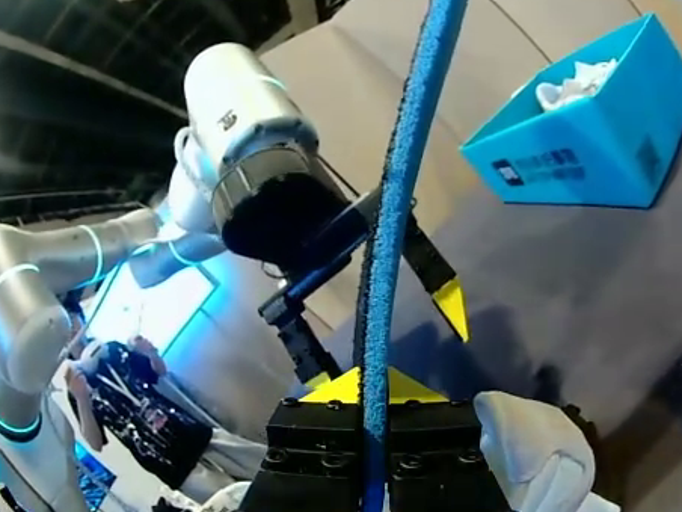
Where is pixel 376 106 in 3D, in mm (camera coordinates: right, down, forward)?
(181, -825, 1610)

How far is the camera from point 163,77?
3312mm

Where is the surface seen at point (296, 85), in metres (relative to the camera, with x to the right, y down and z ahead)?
(-0.256, -0.901, 1.507)

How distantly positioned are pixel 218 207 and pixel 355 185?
141.1cm

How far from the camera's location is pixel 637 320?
0.552ft

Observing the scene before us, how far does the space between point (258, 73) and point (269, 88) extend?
1.30 inches

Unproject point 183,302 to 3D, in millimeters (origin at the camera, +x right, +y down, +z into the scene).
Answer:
(-1004, 293, 1824)

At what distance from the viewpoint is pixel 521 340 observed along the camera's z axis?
0.283 metres

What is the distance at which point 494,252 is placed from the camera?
0.468 metres

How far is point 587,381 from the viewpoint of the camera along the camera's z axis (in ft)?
0.588

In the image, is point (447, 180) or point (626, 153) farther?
point (447, 180)

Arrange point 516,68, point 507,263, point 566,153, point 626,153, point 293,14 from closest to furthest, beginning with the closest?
1. point 626,153
2. point 566,153
3. point 507,263
4. point 516,68
5. point 293,14

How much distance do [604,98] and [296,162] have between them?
0.291 metres

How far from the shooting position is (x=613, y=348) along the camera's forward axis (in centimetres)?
17.7

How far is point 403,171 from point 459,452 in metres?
0.073

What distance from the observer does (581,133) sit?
248 millimetres

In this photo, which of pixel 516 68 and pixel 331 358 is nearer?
pixel 331 358

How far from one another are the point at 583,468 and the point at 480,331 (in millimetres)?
266

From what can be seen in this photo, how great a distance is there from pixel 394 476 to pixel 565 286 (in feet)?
1.033

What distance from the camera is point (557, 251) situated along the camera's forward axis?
0.329 meters

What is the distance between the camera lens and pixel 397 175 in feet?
0.228

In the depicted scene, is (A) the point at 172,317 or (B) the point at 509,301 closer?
(B) the point at 509,301

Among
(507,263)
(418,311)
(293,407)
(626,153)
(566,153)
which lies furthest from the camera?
(418,311)
